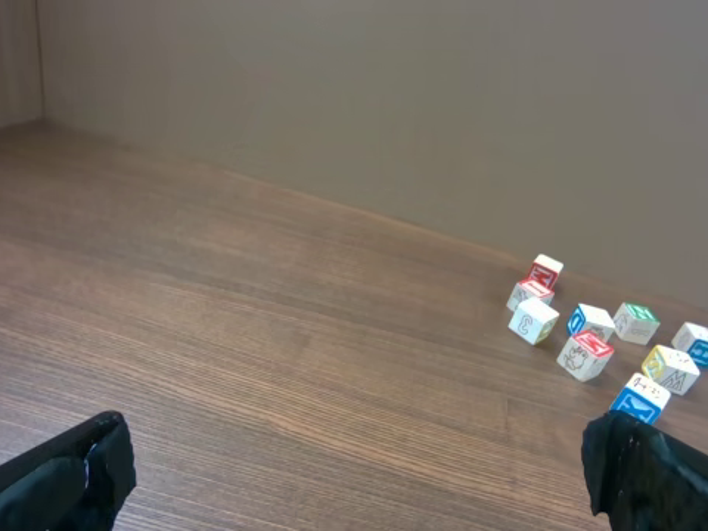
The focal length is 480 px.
### How much distance separates the camera from the spot at pixel (432, 477) (centimeters)? Leave out the unit.
29.8

### Between the spot at pixel (632, 170) and the spot at pixel (527, 134), how far is it (centimeters)? Leave out the unit.
12.9

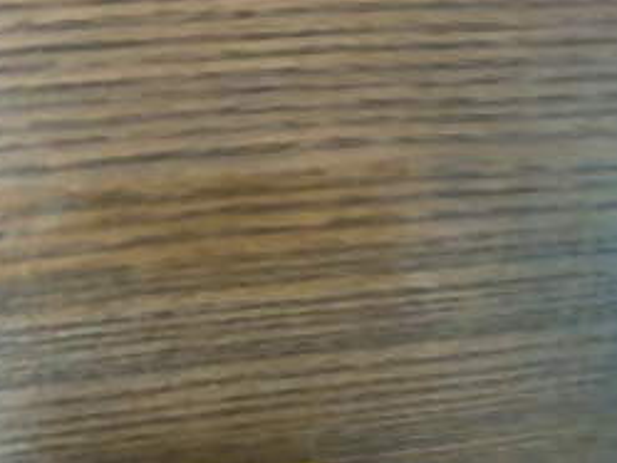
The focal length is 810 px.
### How much distance separates the camera from the spot at pixel (60, 441) (centimeters)? Leave out the unit.
11.4

### Between the spot at pixel (179, 337) and the spot at pixel (571, 25), how far is it (centimeters)? Leave out the unit.
7.4

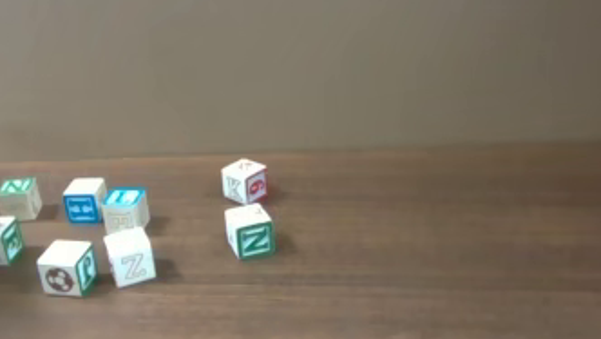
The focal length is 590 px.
### How much distance separates the camera from the spot at pixel (210, 71) (centimeters)? Leave out the unit.
60.2

### Between the spot at pixel (201, 174) and the spot at pixel (276, 125), how far is it (centimeters)? Leave out the unit.
9.8

